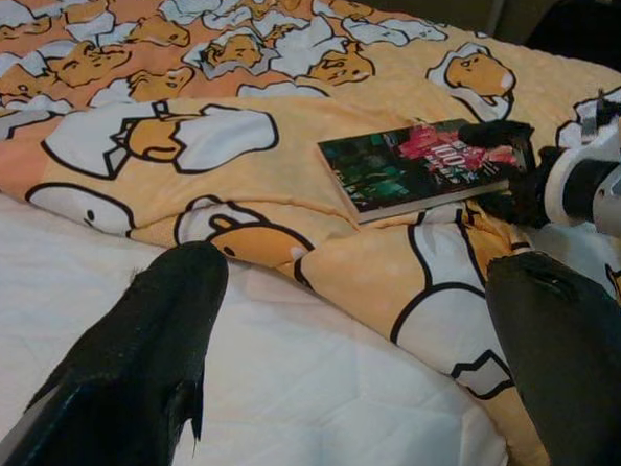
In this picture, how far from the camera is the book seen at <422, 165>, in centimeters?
Around 45.4 cm.

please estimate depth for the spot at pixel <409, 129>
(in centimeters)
Around 51.1 cm.

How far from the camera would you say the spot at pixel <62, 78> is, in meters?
Around 0.668 m.

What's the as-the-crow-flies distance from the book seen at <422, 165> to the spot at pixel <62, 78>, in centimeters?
Around 57.5 cm.

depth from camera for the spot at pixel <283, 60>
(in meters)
Around 0.696 m.

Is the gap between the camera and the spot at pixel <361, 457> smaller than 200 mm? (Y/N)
N.

